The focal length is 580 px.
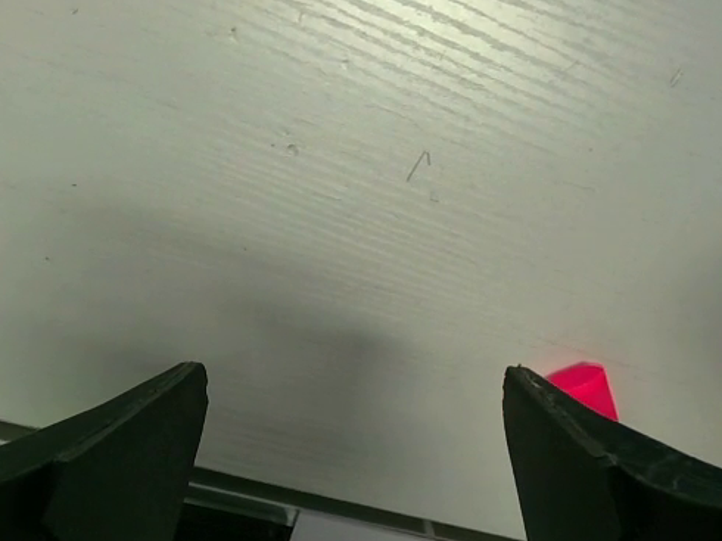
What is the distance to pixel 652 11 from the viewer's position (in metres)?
0.207

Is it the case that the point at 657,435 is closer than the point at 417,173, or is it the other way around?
the point at 417,173

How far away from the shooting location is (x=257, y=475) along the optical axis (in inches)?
9.38

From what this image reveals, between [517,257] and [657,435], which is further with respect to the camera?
[657,435]

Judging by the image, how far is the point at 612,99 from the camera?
0.213 metres

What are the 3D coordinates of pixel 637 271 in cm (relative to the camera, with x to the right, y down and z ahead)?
(11.1, 0.1, 23.0)

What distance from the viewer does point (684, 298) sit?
0.768ft

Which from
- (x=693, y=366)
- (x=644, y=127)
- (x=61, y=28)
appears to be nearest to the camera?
(x=61, y=28)

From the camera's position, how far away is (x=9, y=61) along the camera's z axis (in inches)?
7.70

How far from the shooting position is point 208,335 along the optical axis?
22.2 cm

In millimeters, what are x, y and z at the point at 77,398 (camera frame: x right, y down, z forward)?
(-111, 50, 224)

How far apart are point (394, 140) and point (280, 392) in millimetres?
107

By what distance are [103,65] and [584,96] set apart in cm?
16.8

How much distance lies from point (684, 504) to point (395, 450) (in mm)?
189

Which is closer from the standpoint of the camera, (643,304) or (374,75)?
(374,75)

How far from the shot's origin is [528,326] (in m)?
0.232

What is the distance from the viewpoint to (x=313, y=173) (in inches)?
8.32

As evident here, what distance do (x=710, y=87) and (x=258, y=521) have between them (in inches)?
9.69

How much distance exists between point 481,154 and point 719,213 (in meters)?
0.101

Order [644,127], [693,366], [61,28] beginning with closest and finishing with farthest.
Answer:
[61,28] → [644,127] → [693,366]

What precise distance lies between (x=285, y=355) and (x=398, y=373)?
4.6cm

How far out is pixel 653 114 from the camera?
21.6 cm

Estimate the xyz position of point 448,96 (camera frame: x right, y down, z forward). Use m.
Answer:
(0.031, -0.061, 0.209)
